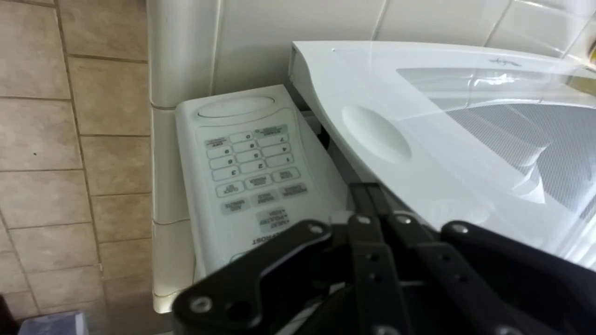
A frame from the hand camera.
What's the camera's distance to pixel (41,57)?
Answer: The camera depth at pixel (41,57) is 1.069 m.
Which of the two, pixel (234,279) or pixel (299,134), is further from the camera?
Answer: Out of pixel (234,279) and pixel (299,134), the one further from the camera is pixel (299,134).
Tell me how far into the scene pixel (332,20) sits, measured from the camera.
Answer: The photo places pixel (332,20) at a depth of 0.319 m.
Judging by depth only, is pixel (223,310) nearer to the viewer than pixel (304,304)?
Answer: Yes.
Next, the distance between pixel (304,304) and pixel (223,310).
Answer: distance from pixel (304,304) to pixel (223,310) is roughly 0.039 m
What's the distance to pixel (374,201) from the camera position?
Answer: Along the camera's viewing axis, pixel (374,201) is 0.145 m out.
